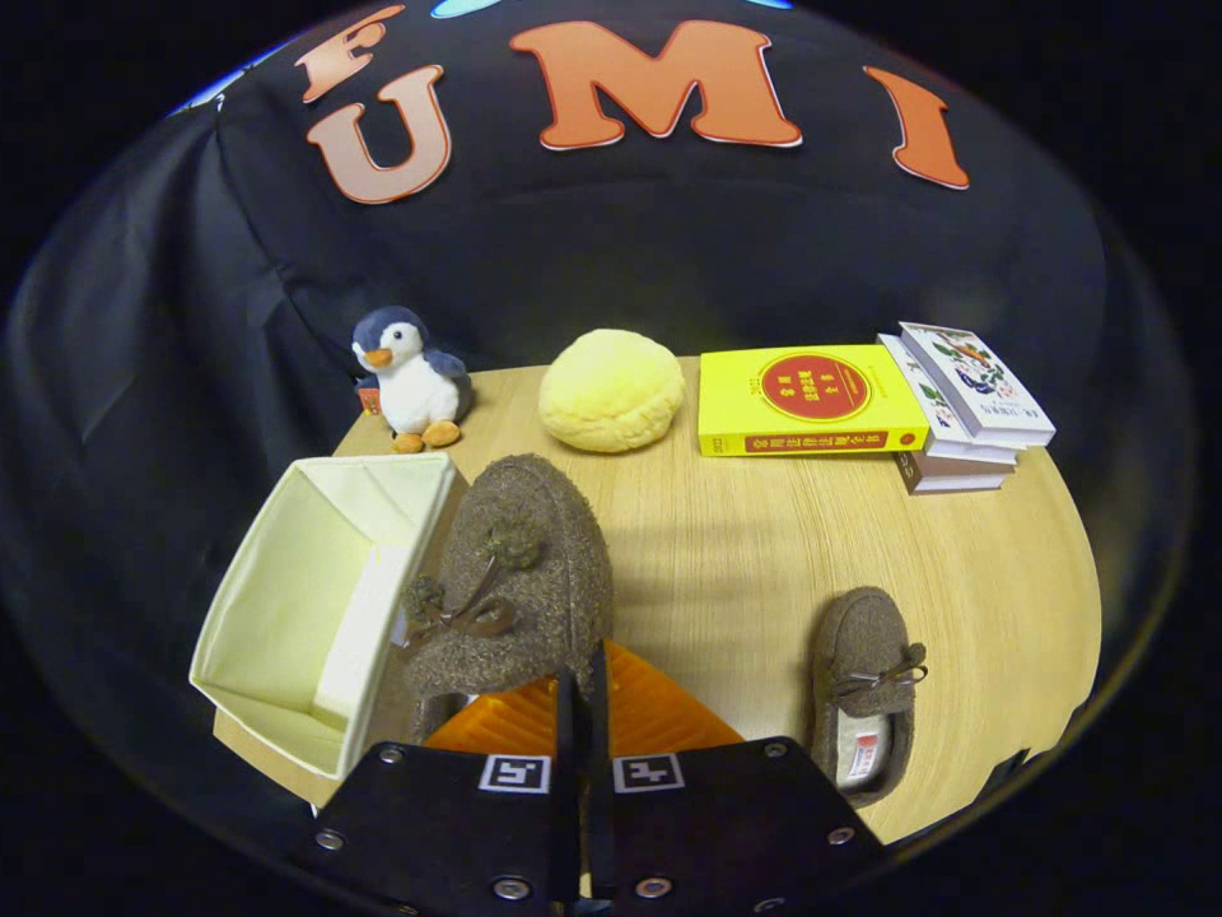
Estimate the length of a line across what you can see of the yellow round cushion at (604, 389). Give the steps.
True size ≈ 15.7 cm
Edge pixels: (548, 366), (674, 419)
Size in the image = √((674 - 548)² + (419 - 366)²) = 137 px
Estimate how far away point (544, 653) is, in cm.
11.6
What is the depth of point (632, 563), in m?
0.39
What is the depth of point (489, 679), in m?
0.11
